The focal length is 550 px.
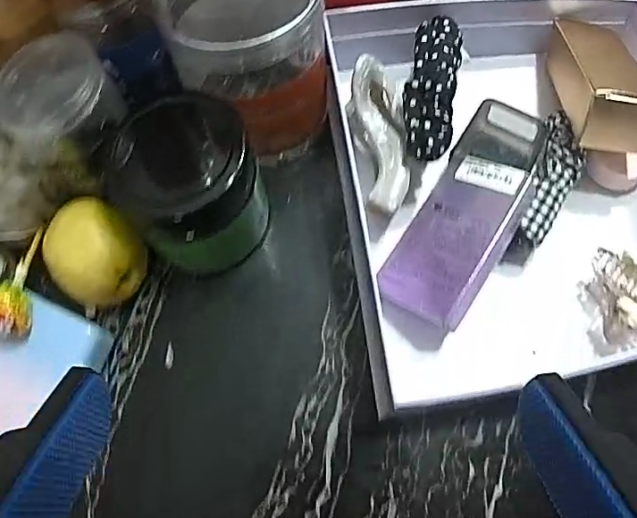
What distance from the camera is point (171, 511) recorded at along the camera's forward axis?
0.260 meters

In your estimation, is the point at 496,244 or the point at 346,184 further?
the point at 346,184

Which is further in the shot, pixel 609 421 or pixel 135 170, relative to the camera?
pixel 609 421

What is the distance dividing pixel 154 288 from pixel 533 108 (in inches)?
10.30

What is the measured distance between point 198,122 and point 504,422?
216 millimetres

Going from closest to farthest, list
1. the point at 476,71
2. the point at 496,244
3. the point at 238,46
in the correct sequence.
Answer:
the point at 238,46 < the point at 496,244 < the point at 476,71

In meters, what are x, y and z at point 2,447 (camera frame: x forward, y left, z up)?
(0.077, 0.053, -0.033)

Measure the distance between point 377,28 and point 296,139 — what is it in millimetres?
86

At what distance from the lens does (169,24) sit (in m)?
0.231

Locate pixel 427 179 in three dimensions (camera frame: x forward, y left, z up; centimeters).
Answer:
(31.3, -6.4, 4.6)

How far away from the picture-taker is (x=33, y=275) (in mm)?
302

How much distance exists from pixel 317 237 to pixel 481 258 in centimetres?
9.5

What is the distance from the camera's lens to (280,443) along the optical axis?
0.271 meters

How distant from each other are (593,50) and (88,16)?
27.9 centimetres

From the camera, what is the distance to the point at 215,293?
0.985ft

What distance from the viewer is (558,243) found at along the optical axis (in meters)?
0.297

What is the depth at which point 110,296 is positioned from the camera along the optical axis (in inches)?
10.70

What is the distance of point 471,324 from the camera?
11.20 inches

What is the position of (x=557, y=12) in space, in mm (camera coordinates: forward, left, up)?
(305, -156, 157)

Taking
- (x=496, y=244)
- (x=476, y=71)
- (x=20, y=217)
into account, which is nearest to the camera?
(x=496, y=244)

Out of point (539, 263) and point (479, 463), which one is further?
point (539, 263)

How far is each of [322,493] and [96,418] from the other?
187mm

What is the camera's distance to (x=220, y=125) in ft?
0.806
